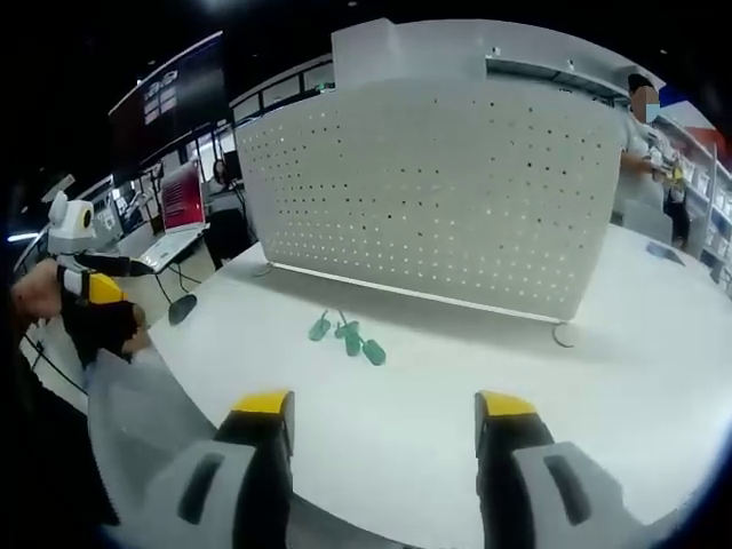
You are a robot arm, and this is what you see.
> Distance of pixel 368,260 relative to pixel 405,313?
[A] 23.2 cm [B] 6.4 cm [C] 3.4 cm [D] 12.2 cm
[D] 12.2 cm
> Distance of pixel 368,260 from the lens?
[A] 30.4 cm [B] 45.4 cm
[B] 45.4 cm
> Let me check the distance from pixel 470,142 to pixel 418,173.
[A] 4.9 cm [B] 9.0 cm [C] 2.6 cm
[B] 9.0 cm
